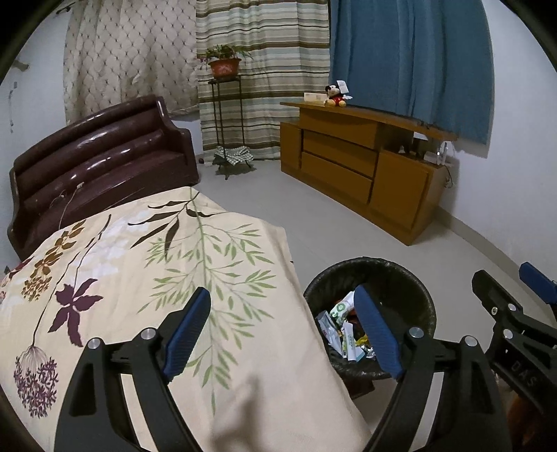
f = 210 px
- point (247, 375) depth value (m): 0.16
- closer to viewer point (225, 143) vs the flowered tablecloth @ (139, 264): flowered tablecloth @ (139, 264)
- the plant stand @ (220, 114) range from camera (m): 1.76
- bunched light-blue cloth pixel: not in this picture
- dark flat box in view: no
